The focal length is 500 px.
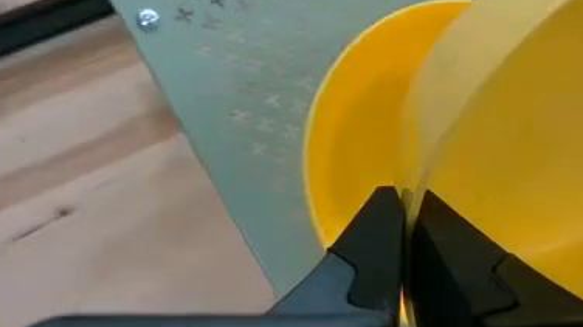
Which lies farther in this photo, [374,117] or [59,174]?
[59,174]

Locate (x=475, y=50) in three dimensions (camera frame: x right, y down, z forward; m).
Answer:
(0.037, -0.023, 0.096)

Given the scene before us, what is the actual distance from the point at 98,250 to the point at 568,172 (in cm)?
31.4

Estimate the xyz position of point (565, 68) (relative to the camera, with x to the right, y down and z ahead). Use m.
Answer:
(0.076, -0.026, 0.129)

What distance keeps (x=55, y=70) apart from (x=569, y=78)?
338 mm

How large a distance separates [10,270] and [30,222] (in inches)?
1.28

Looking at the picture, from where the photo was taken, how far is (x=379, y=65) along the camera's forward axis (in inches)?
7.27

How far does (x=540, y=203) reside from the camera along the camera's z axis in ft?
0.488

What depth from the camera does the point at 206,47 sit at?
0.723 ft

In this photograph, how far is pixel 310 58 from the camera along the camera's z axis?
228 mm

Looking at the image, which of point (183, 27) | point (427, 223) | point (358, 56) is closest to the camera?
point (427, 223)

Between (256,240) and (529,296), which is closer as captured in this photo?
(529,296)

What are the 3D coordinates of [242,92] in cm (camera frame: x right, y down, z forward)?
(-2.1, -3.1, 22.3)

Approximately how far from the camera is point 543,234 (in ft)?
0.497

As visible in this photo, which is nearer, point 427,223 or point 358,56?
point 427,223

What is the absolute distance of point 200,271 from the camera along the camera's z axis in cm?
37.1

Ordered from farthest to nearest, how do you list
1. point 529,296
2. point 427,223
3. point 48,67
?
1. point 48,67
2. point 427,223
3. point 529,296

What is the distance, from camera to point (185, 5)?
21.8 centimetres

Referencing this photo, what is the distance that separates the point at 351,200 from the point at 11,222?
276mm

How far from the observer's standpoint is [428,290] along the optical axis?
0.267ft

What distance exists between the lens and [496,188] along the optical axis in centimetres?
14.4

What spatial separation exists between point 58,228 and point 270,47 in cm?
22.5

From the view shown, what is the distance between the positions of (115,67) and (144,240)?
0.124 meters
